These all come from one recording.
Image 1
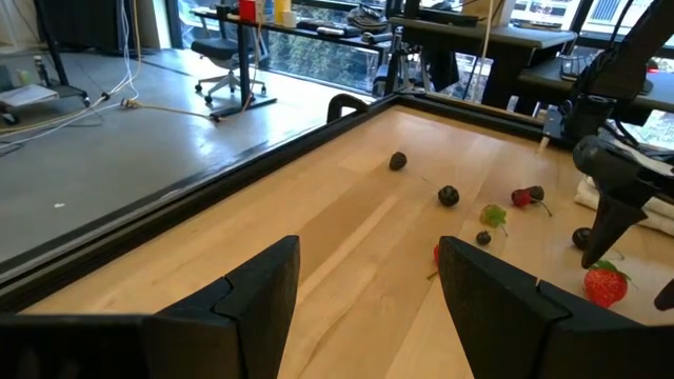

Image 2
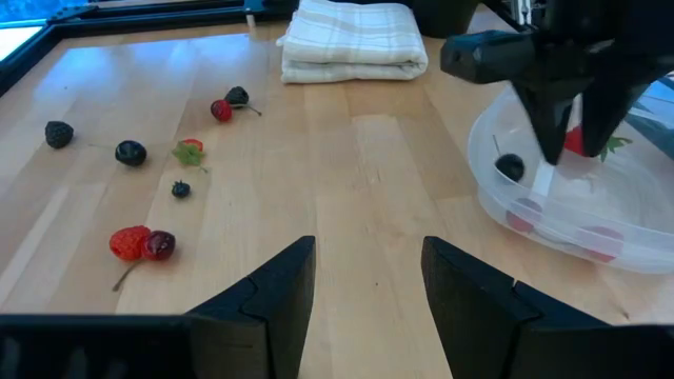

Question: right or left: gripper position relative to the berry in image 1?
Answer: left

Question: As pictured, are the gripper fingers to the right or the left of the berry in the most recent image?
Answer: right

